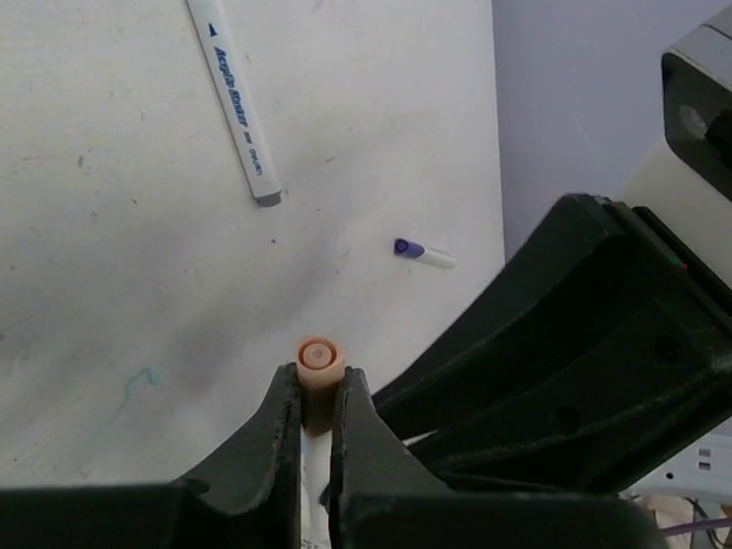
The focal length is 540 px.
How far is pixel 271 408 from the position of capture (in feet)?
0.35

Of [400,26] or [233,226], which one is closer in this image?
[233,226]

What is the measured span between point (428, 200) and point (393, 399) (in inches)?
12.01

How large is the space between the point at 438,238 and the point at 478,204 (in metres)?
0.13

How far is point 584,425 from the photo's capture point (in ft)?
0.48

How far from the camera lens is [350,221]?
33.5 cm

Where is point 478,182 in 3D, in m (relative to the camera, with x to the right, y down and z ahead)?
(0.122, -0.100, 0.585)

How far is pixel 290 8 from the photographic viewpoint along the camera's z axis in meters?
0.27

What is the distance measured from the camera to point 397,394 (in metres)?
0.17

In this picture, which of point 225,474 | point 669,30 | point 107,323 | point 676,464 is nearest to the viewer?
point 225,474

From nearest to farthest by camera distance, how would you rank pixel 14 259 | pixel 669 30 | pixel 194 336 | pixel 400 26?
pixel 14 259
pixel 194 336
pixel 400 26
pixel 669 30

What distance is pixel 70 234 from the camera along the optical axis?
17.0 centimetres

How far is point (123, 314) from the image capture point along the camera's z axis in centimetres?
19.0

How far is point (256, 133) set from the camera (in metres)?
0.23

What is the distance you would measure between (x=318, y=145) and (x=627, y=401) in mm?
211

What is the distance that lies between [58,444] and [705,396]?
0.643ft

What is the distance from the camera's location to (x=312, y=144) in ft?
0.96

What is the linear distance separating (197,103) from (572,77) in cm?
54.5

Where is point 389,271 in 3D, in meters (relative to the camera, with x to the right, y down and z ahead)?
(0.017, -0.002, 0.391)

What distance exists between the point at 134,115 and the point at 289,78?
102mm

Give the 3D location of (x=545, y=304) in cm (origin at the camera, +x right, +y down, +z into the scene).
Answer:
(5.5, 0.9, 16.4)

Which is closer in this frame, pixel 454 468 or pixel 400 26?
pixel 454 468
